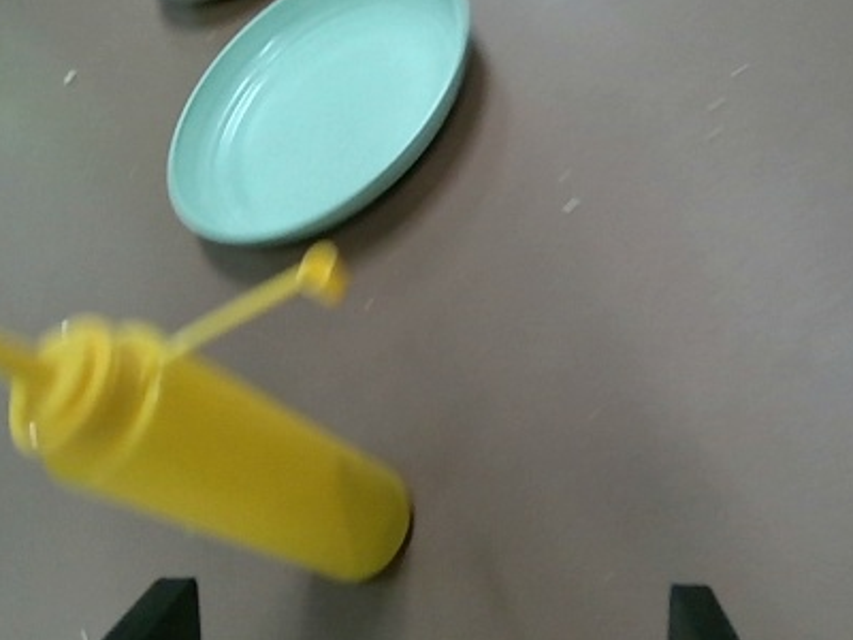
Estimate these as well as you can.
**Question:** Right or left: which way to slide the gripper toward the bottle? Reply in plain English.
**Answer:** Hmm, left.

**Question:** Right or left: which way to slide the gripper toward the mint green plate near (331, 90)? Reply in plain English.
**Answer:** Hmm, left.

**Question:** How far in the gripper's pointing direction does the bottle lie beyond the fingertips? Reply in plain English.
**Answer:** About 70 millimeters along the axis.

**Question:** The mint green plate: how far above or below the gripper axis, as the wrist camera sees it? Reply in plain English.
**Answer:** Offset is 146 millimeters up.

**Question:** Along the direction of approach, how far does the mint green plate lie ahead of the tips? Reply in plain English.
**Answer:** I'd say 340 millimeters.

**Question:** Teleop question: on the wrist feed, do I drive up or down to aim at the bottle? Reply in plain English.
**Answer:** The gripper should go up.

